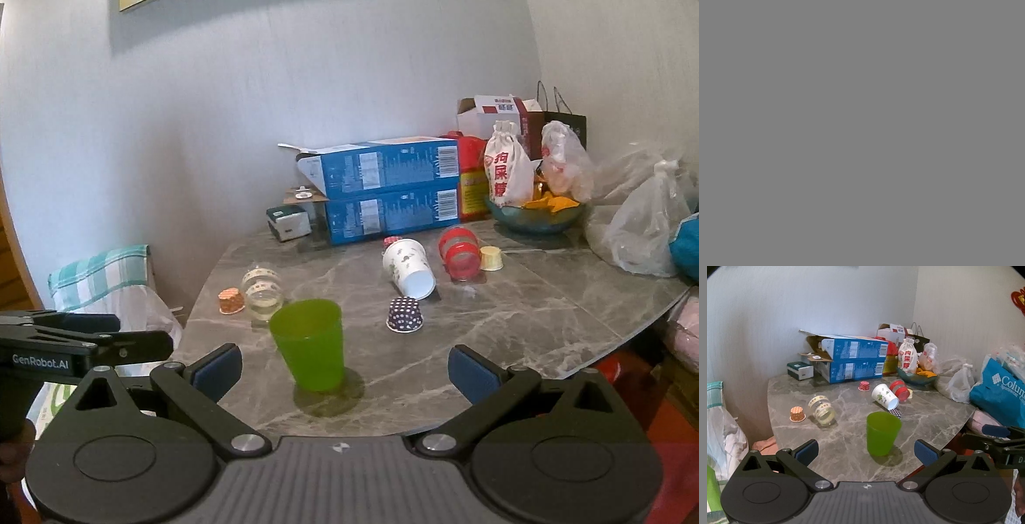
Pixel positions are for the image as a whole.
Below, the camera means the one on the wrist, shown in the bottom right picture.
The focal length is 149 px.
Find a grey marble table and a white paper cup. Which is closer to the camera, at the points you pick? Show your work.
Grey marble table: pixel (846, 444), depth ≈ 34.5 cm
White paper cup: pixel (885, 396), depth ≈ 48.8 cm
Compare the depths: 34.5 < 48.8
Answer: grey marble table
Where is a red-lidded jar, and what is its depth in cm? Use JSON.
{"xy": [899, 388], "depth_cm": 55.7}
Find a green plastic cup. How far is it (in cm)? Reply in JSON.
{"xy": [882, 433], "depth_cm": 27.7}
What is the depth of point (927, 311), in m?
0.967
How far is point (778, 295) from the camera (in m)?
0.478
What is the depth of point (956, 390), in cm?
64.4
